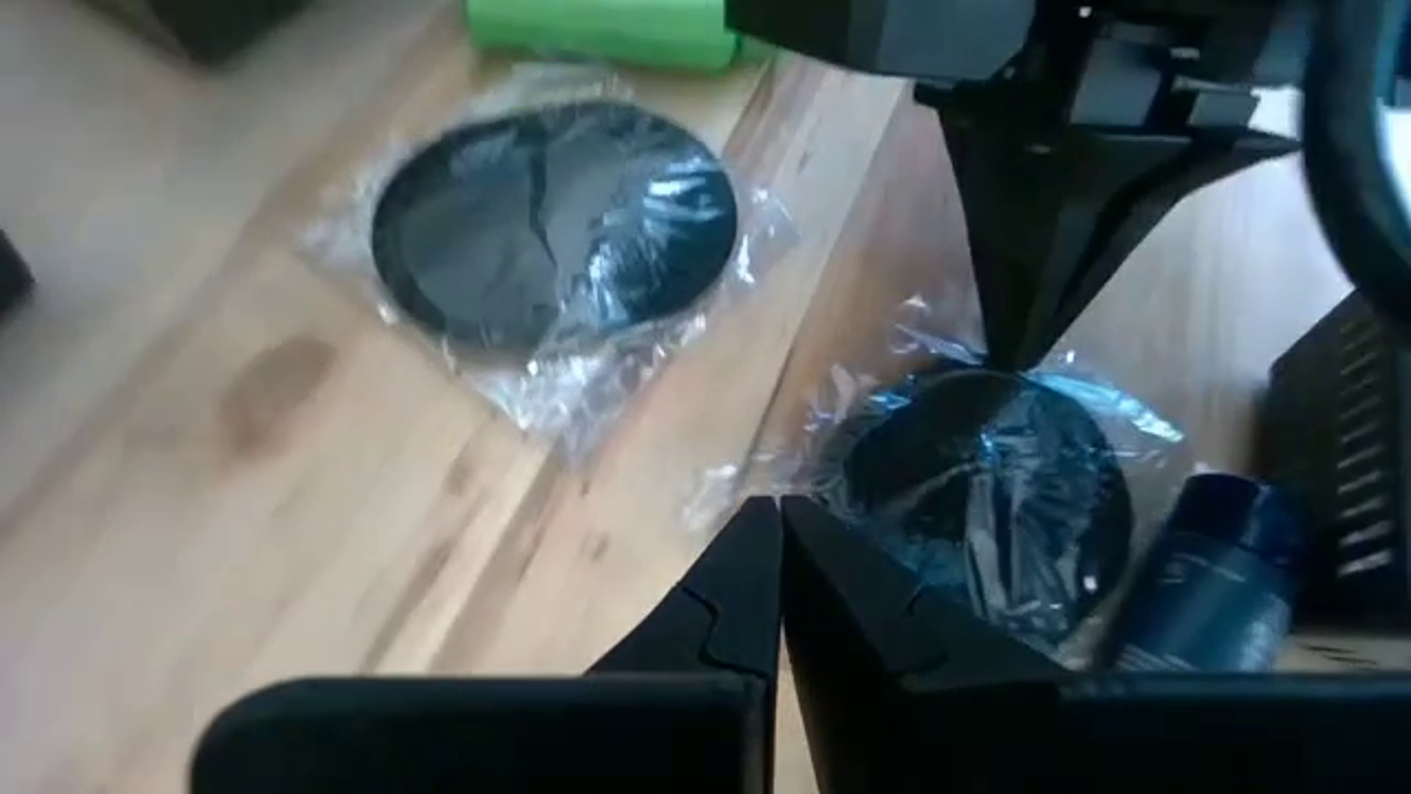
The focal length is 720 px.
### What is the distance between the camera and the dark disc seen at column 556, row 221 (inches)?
7.5 inches

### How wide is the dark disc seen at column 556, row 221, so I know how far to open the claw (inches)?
3.9 inches

